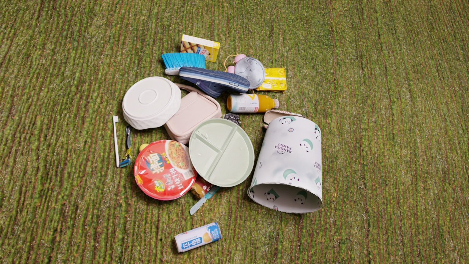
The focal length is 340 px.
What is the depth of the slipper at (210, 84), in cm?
114.9
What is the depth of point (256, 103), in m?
1.177
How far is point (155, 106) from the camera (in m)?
1.085
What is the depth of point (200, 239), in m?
0.982
